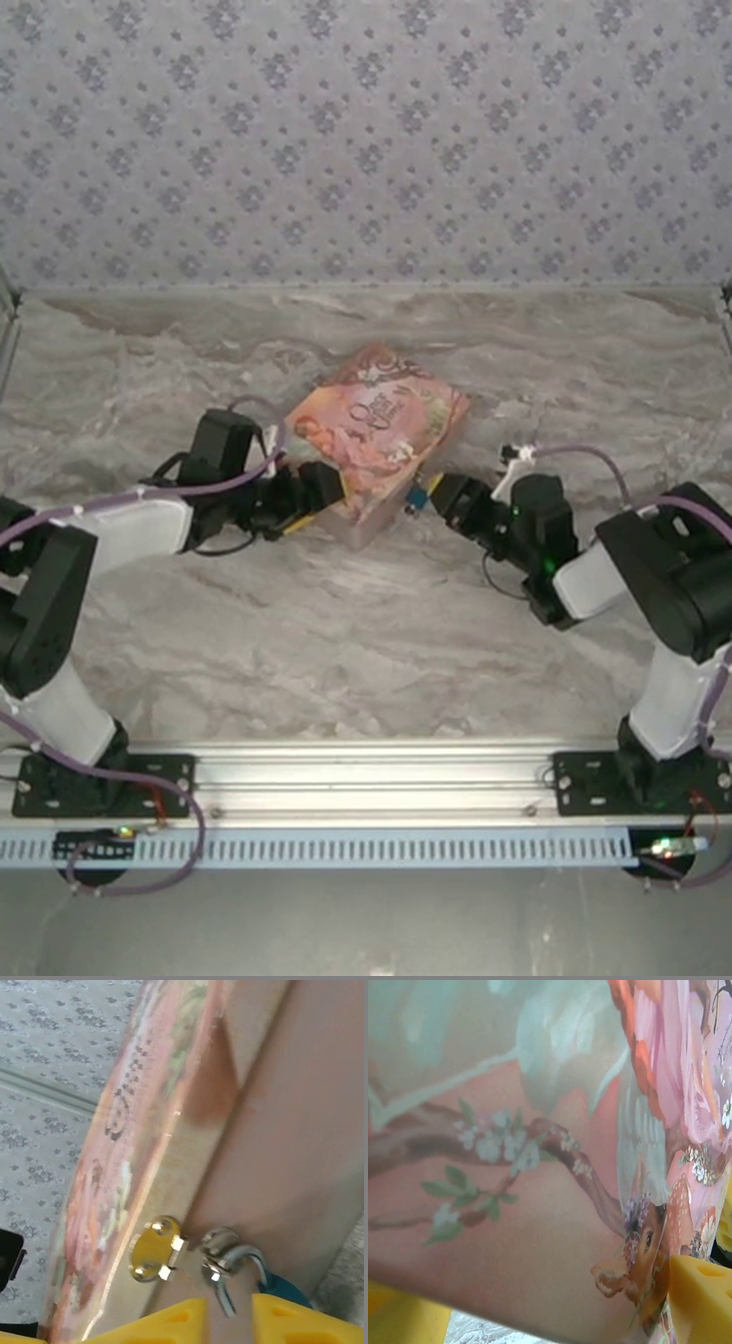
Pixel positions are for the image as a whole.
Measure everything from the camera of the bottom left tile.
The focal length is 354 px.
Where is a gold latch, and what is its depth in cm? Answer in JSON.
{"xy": [156, 1247], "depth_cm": 10.4}
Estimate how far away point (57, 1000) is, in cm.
54.4
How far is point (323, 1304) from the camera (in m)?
0.142
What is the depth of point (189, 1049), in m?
0.097
